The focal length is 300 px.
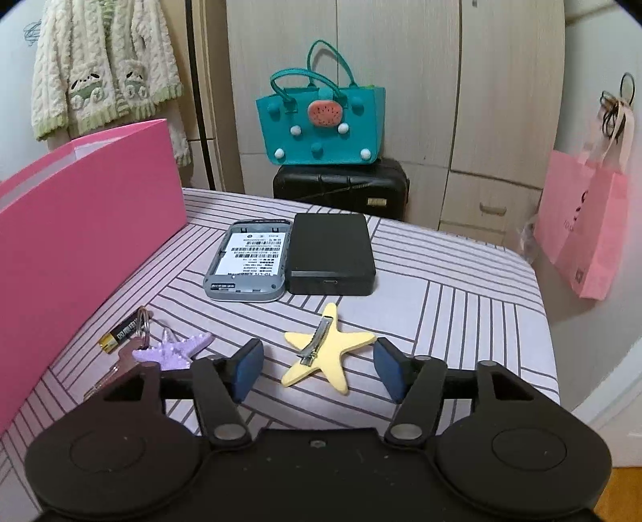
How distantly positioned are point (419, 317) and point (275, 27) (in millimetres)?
901

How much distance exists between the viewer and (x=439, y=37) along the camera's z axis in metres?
0.553

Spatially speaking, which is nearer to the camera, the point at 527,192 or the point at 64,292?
the point at 64,292

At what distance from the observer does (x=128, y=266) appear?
0.212 m

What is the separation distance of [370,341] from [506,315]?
0.343ft

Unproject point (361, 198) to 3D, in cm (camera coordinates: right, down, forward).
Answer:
(11.0, -19.9, 71.1)

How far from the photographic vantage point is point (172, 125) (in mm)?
954

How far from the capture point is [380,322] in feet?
0.586

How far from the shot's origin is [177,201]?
254mm

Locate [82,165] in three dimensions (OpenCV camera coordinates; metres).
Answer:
(-0.158, -0.077, 0.145)

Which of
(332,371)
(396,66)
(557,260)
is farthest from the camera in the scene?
(396,66)

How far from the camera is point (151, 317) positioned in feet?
0.596

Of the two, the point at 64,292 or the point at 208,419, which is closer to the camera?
the point at 208,419

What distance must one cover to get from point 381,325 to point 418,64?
796 millimetres

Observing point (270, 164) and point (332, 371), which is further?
point (270, 164)

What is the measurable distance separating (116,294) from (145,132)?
132 mm

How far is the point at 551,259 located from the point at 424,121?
507 millimetres

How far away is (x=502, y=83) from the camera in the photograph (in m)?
0.578

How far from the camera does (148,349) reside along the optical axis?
0.518 ft

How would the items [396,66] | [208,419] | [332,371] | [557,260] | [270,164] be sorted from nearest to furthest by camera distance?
[208,419] < [332,371] < [557,260] < [396,66] < [270,164]

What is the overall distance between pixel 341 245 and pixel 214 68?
36.30 inches

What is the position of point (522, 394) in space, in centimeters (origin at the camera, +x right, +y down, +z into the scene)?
(5.9, 3.3, 6.6)

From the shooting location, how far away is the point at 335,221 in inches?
9.36
